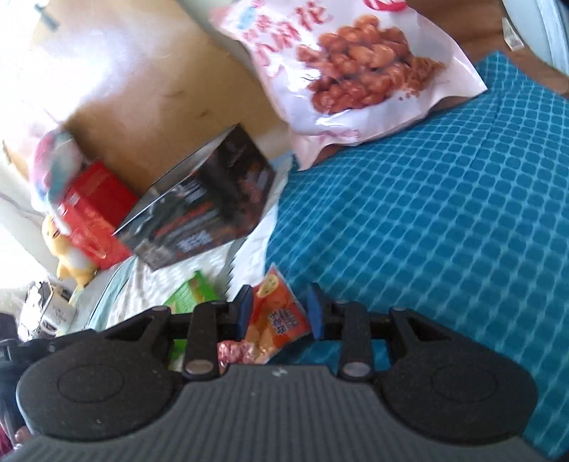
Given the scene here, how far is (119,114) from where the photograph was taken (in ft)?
1.286

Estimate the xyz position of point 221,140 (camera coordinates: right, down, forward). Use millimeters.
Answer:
(-60, -94, 272)

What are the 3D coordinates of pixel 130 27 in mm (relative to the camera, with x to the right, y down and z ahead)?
(-223, -304, 269)

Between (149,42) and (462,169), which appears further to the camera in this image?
(149,42)

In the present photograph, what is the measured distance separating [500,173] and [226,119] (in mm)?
381

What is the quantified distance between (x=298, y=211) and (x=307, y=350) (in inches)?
4.76

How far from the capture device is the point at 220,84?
1.138ft

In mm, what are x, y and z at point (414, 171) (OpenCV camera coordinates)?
(98, -41, 169)

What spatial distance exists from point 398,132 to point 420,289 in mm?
153

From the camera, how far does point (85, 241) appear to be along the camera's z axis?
498 millimetres

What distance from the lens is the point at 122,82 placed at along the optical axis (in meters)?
0.341

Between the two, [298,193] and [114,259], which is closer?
[298,193]

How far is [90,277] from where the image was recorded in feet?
1.939

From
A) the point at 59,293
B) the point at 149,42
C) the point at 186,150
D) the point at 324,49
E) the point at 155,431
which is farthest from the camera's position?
the point at 59,293

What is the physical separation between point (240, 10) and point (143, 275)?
1.264 ft

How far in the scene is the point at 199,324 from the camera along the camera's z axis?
0.257ft

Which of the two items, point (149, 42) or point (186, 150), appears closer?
point (149, 42)

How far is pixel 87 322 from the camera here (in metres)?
0.385

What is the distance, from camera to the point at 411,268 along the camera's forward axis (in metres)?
0.128

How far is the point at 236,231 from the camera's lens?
275 millimetres

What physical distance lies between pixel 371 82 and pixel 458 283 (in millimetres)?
180

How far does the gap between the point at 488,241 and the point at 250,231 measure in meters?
0.216

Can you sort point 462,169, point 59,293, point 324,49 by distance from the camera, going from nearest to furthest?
point 462,169, point 324,49, point 59,293
